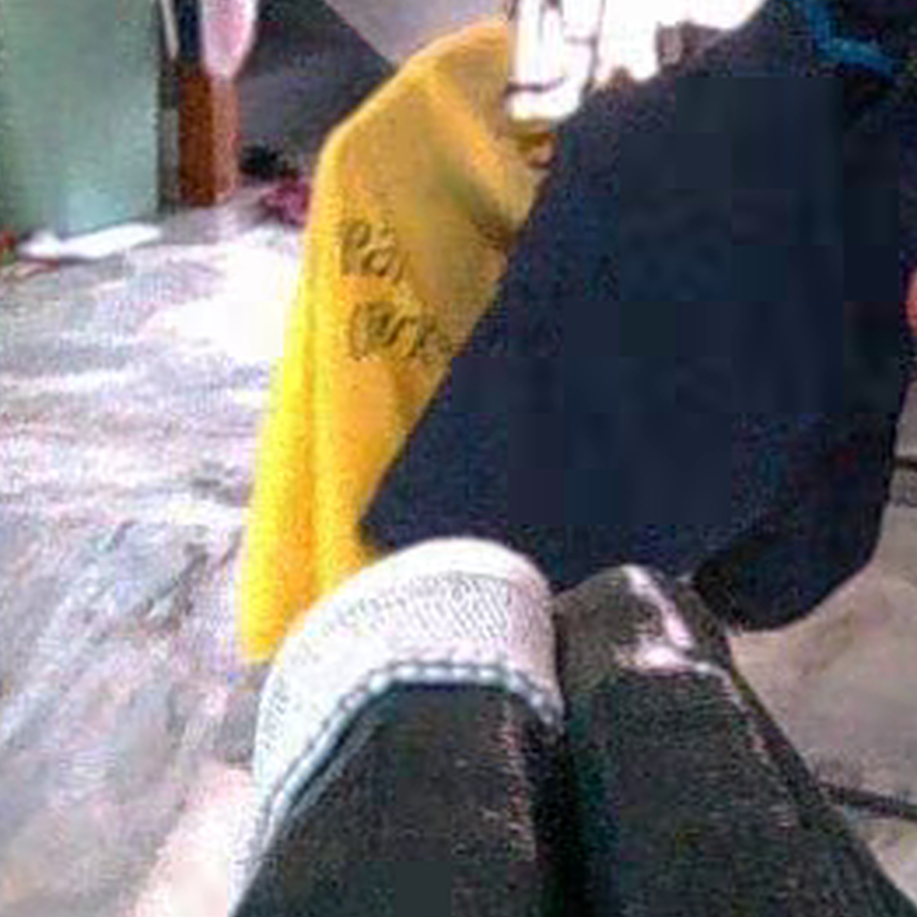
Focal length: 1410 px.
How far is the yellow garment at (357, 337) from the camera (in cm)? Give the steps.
Real span ≈ 35.7 cm
Endpoints: (239, 611), (494, 24)
Apparent span = √((494 − 239)² + (611 − 24)²) = 640 px
Distance from the camera = focal length × real span ÷ apparent span = 1410 × 35.7 ÷ 640 = 78.7 cm
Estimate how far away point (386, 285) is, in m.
0.750
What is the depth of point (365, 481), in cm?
77.2
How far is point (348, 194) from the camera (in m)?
0.735
